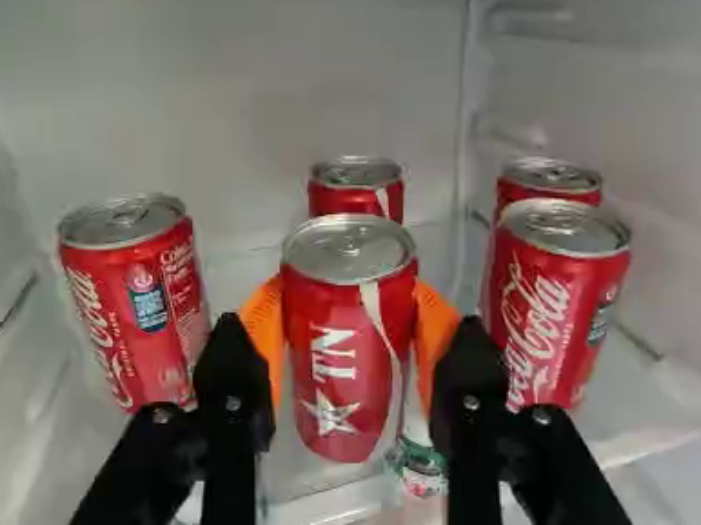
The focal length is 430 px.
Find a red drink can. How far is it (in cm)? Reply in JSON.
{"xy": [525, 177], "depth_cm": 24.8}
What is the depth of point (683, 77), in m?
0.216
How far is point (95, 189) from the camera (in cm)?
33.4
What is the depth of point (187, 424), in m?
0.122
